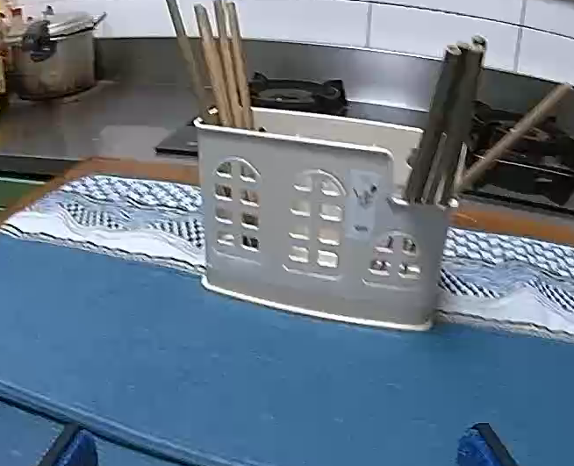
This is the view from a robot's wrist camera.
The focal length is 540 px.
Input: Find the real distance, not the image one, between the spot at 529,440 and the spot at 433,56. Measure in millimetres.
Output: 971 mm
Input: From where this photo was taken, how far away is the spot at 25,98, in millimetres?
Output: 1148 mm
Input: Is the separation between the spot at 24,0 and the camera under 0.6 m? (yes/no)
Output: no
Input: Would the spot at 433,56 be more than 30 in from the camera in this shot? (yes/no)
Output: yes
